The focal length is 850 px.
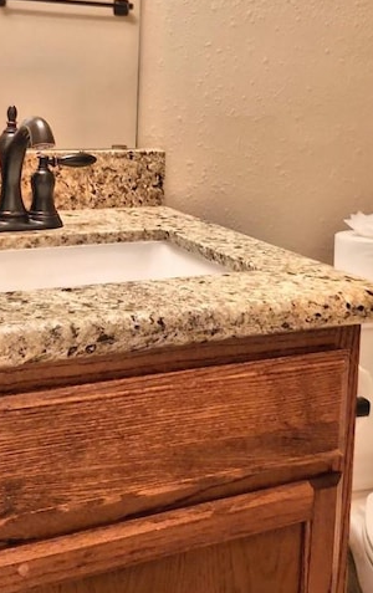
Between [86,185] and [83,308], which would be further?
[86,185]

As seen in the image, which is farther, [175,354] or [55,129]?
[55,129]

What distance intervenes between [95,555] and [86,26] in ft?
2.64

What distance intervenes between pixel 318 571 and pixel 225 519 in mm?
155

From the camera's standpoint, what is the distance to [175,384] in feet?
2.82

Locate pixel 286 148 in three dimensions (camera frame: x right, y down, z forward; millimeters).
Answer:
(177, -261, 1480)

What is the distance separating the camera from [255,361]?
896 mm

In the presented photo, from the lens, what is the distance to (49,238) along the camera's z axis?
1.14 m

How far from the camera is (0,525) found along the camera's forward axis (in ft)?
2.66

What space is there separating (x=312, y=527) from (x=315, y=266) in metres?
0.29

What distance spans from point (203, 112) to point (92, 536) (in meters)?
0.78

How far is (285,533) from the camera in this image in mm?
963

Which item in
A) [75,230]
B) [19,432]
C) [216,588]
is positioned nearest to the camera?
[19,432]

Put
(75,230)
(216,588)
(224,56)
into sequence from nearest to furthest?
(216,588), (75,230), (224,56)

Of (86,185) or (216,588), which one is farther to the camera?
(86,185)

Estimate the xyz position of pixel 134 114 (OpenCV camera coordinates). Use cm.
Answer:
(-9, -30, 138)

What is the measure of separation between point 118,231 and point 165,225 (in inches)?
3.2

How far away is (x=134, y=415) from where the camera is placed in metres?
0.85

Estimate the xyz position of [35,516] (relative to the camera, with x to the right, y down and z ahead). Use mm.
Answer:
(-137, 199, 823)

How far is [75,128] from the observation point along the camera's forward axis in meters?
1.33

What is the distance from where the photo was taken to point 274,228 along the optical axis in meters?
1.51

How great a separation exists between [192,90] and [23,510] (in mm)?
799

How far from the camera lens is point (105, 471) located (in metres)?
0.85
